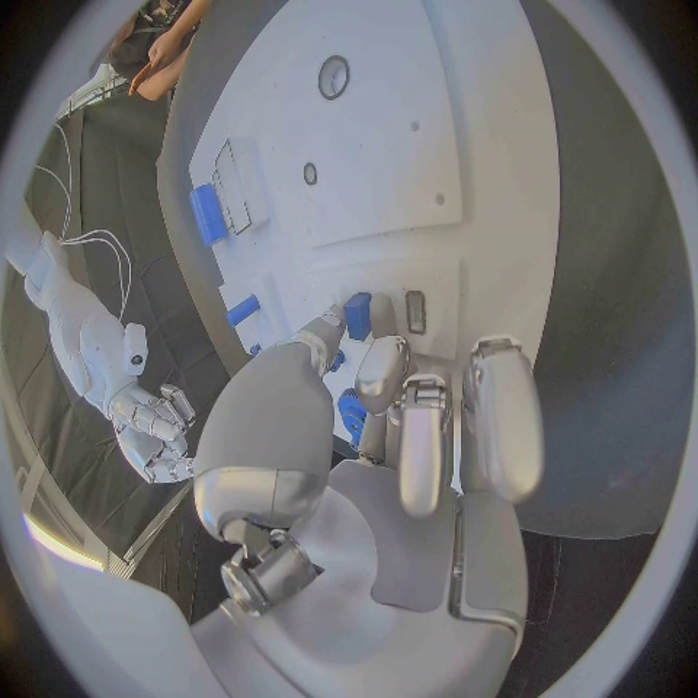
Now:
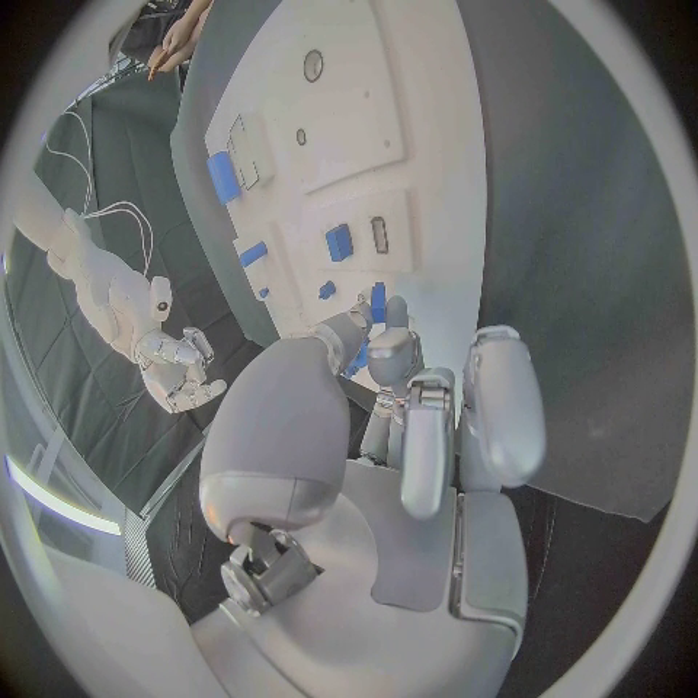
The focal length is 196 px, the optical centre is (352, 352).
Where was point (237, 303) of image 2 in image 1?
[224, 349]
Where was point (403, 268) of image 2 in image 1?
[443, 353]
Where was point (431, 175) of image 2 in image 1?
[490, 246]
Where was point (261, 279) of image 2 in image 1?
[251, 336]
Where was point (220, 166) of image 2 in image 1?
[204, 202]
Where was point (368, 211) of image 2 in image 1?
[402, 282]
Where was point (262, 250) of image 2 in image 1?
[254, 305]
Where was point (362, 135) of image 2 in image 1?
[404, 182]
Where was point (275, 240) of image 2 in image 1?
[270, 296]
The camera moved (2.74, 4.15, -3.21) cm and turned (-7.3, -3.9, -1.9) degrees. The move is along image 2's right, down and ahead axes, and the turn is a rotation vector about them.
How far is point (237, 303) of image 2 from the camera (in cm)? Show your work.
In image 1: (224, 349)
Lens distortion: too large to triangulate
Depth ≈ 56.3 cm
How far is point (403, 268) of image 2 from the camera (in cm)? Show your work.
In image 1: (443, 353)
Lens distortion: too large to triangulate
Depth ≈ 14.8 cm
